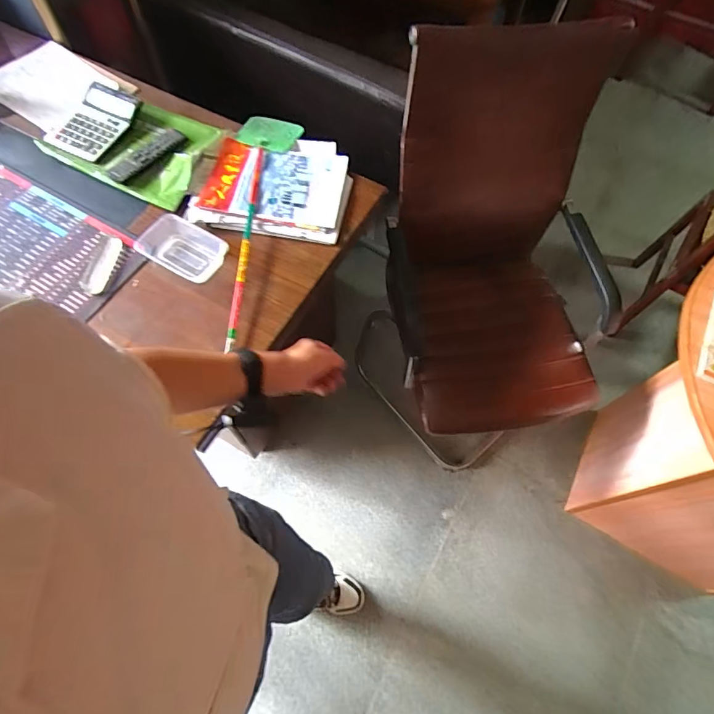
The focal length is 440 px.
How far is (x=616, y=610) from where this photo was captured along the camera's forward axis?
51.57 inches

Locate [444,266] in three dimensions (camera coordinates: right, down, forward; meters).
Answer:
(0.238, -0.247, 1.208)

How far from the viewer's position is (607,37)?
833mm

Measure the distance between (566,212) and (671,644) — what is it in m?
1.246

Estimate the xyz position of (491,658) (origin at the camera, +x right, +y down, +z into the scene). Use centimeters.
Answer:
(37.2, 83.7, 122.8)

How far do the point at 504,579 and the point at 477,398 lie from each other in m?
0.600

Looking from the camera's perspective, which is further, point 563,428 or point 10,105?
point 563,428

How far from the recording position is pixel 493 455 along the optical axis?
146.2cm

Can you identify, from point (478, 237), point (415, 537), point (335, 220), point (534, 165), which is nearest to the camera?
point (335, 220)

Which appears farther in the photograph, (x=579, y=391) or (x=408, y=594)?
(x=408, y=594)

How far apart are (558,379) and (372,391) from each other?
2.188 feet

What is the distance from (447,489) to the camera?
141.9cm

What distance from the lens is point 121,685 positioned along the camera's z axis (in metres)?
0.224

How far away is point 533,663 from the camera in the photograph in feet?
4.035

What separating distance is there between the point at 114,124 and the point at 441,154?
0.761 meters

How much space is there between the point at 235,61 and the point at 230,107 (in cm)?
18.5

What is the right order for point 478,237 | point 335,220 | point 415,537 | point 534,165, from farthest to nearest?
point 415,537 > point 478,237 > point 534,165 > point 335,220

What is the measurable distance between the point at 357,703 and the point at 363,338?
3.519 ft

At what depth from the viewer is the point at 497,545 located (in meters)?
1.347

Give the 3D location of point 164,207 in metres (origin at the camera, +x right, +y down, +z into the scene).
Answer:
(-0.420, -0.327, 0.966)

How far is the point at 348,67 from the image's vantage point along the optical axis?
1.121 meters

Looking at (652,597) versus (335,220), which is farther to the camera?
(652,597)

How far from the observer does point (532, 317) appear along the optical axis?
3.919 feet
